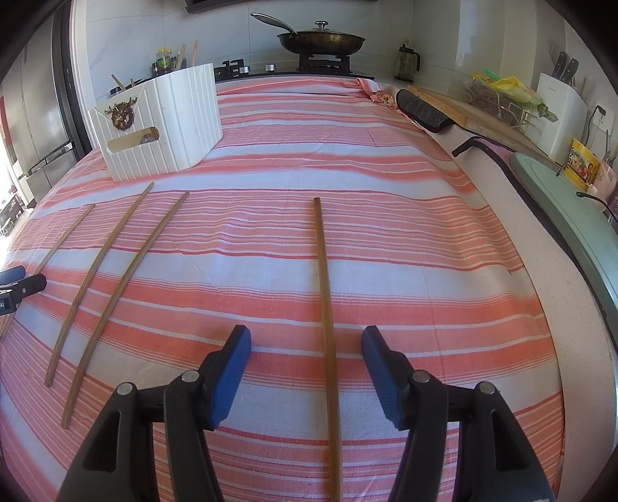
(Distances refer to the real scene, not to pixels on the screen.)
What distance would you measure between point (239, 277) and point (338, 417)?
3.90 inches

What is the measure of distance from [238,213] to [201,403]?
0.15 metres

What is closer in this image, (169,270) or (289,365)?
(289,365)

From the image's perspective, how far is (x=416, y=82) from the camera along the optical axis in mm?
699

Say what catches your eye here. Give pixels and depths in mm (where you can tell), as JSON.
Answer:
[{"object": "lidded pan", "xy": [320, 39]}, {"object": "dark chopstick", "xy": [326, 309], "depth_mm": 131}, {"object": "rolled dark mat", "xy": [420, 108], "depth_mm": 313}]

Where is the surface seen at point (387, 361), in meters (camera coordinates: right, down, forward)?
(0.032, 0.036, 0.083)

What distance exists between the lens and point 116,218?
0.19 m

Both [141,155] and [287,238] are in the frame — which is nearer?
[287,238]

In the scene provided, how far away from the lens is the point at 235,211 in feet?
0.61

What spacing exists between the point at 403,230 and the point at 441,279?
5.0 cm

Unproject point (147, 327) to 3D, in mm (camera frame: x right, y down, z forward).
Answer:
(-98, 37, 121)

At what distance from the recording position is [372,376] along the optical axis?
92mm

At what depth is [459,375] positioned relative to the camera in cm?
10.0

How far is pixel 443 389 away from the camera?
2.47 inches

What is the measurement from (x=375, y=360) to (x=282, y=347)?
1.91 inches

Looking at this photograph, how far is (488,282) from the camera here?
13.3 cm

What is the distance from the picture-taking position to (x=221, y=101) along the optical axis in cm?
47.6

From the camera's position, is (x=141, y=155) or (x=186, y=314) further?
(x=141, y=155)
